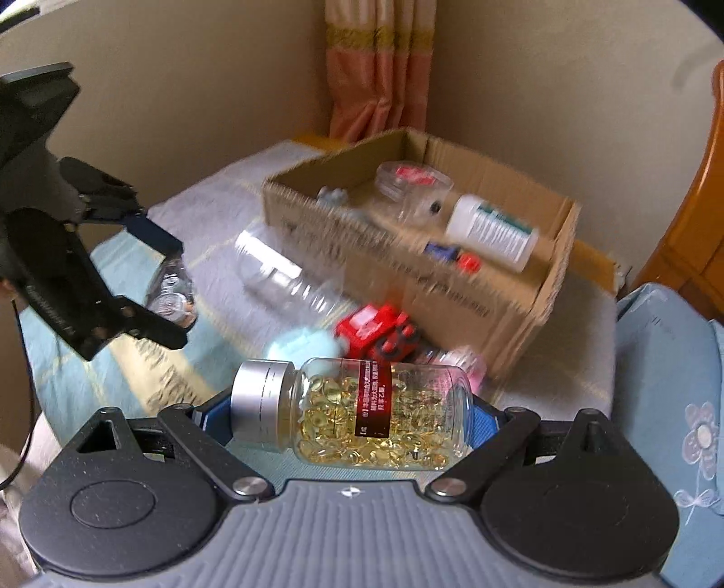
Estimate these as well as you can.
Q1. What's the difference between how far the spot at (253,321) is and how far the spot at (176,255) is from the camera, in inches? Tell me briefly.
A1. Something like 1.4 inches.

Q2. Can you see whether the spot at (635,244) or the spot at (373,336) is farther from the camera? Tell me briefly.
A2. That's the spot at (635,244).

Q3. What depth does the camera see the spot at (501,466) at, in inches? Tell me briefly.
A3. That's 2.4 inches.

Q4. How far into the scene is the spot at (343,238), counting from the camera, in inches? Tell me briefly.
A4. Its depth is about 9.8 inches.

